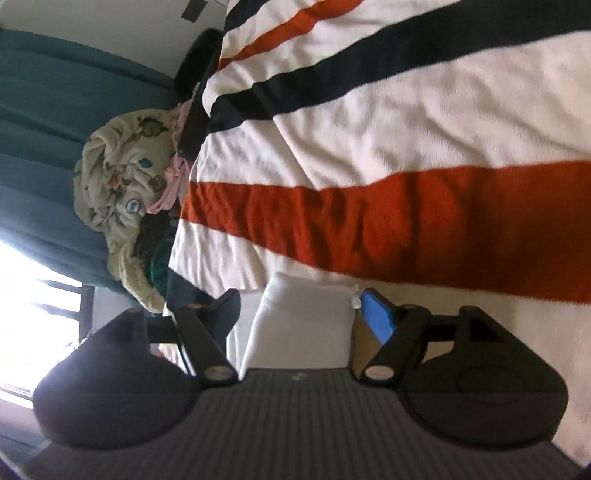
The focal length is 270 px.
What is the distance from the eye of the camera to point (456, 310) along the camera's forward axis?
0.16 meters

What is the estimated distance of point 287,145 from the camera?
35.0cm

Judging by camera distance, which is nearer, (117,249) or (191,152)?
(191,152)

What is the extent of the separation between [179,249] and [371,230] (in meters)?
0.45

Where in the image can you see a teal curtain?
[44,110]

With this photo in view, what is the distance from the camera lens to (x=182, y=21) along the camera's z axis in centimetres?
101.7

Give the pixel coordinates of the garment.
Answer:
(303, 325)

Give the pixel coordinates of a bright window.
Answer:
(29, 295)

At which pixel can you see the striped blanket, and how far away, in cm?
(406, 129), 21.2 cm

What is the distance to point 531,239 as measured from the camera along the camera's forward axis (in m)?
0.12

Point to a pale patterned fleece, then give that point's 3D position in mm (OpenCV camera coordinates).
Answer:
(118,184), at (-880, -233, 1116)

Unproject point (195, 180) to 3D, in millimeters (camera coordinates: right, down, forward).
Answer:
(-224, -112, 559)

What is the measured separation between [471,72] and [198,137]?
0.99 m

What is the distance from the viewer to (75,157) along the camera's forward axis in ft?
3.92

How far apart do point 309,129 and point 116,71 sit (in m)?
1.80

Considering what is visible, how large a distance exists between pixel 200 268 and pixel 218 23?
128.4 centimetres

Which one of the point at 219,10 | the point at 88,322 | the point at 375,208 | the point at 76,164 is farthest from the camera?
the point at 88,322

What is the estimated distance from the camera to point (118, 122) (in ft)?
3.20

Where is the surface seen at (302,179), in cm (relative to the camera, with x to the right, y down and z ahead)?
(0.4, -6.2, 31.8)

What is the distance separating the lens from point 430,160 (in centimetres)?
19.2

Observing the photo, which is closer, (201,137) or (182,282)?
(182,282)

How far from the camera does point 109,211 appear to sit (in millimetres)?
1174
